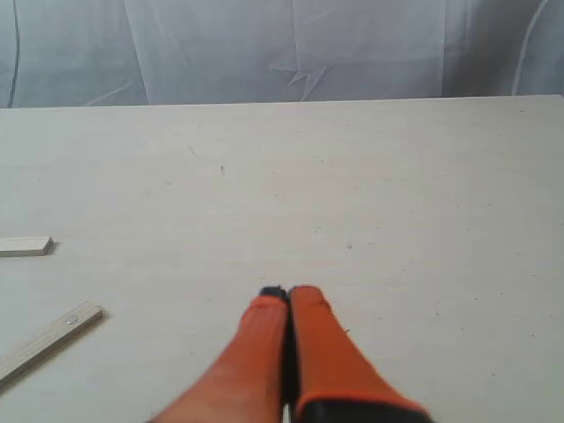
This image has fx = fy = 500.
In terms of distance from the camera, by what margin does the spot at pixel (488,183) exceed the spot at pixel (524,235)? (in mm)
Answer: 70 millimeters
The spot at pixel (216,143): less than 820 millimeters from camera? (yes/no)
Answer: Yes
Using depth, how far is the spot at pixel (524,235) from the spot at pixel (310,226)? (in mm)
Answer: 183 millimeters
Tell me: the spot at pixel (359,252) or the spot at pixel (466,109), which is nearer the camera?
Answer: The spot at pixel (359,252)
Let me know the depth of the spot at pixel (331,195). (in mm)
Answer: 490 millimeters
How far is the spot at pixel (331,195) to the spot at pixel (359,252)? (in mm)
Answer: 90 millimeters
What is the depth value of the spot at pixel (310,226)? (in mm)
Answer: 449 millimeters
